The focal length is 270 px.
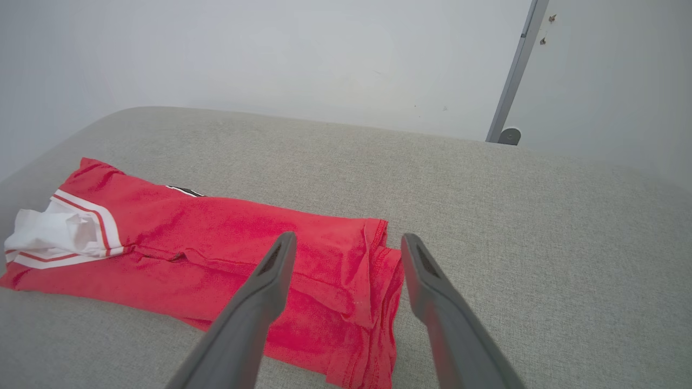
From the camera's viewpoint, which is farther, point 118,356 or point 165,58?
point 165,58

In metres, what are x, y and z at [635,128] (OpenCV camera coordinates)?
(0.642, -0.145, 0.558)

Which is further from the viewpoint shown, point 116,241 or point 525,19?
point 525,19

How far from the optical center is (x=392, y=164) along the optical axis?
35.8cm

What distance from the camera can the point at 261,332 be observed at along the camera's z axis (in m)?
0.073

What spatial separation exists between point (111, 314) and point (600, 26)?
837 mm

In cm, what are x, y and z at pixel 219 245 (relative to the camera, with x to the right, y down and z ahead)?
(-12.5, 5.1, 26.3)

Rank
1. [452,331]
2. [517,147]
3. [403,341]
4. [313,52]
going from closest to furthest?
[452,331] → [403,341] → [517,147] → [313,52]

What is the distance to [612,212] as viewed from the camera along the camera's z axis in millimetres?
288

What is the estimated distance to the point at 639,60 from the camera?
477mm

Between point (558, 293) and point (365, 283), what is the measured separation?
6.87 inches

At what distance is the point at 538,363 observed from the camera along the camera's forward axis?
0.192 m

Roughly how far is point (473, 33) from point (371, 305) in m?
0.495

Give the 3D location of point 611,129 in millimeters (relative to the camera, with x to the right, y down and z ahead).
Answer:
(598, -144, 573)

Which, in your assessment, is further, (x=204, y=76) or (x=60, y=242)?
(x=204, y=76)

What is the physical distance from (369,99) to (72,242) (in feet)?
1.820

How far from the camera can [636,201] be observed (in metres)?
0.299

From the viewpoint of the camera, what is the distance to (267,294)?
3.10 inches

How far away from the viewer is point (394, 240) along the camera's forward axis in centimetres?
26.6

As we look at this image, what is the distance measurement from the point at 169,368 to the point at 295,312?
118mm

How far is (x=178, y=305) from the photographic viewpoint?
23.1 centimetres

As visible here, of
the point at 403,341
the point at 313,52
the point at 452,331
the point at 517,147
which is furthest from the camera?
the point at 313,52

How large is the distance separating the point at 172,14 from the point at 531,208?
2.662ft
